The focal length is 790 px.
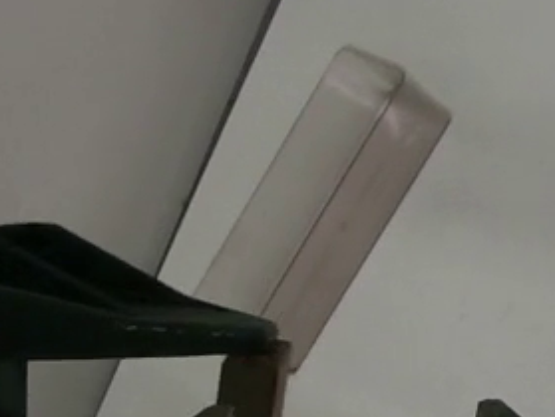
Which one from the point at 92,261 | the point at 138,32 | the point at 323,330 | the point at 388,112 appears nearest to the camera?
the point at 92,261

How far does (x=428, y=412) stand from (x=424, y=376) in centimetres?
2.4

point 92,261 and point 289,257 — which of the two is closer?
point 92,261

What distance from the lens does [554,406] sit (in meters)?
0.422

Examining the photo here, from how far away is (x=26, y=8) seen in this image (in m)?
0.728

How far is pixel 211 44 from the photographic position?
84.7 centimetres

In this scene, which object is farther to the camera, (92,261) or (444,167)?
(444,167)

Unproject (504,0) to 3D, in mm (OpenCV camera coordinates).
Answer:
(162, -148, 566)

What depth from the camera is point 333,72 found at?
1.917ft

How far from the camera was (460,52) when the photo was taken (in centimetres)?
57.7

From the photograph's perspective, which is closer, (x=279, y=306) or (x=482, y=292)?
(x=482, y=292)

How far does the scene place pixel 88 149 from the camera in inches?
31.00

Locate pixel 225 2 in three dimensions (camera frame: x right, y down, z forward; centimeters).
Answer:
(-4.9, -20.6, 84.7)

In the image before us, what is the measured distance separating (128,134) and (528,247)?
45.9cm

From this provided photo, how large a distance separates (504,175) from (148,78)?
0.418m

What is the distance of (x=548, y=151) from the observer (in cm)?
49.0

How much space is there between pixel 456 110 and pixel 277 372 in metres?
0.401

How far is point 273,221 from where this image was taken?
605mm

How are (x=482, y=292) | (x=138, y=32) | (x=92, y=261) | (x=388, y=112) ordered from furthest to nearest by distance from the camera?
(x=138, y=32), (x=388, y=112), (x=482, y=292), (x=92, y=261)

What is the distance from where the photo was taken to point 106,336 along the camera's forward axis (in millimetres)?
187

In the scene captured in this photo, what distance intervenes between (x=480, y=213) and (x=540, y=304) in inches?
3.24

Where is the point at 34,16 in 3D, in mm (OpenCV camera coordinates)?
(-205, -161, 732)

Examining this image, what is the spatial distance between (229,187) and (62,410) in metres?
0.305
